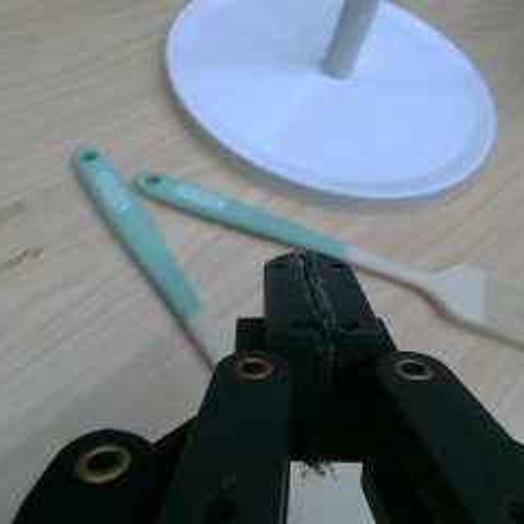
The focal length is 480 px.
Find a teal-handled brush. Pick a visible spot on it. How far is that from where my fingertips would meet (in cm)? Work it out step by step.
Where the fingertips would meet: pixel (302, 293), depth ≈ 11.4 cm
Teal-handled brush: pixel (118, 204), depth ≈ 21.7 cm
Ahead = object depth − fingertip depth = 21.7 − 11.4 = 10.3 cm
Right of the fingertips ≈ -7.5 cm
Down from the fingertips ≈ -3.4 cm
Straight-line distance = √(ahead² + right² + down²) = √(10.3² + (-7.5)² + (-3.4)²) = 13.2 cm
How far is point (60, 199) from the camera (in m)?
0.22
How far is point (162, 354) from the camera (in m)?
0.19
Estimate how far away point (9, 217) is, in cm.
21.1
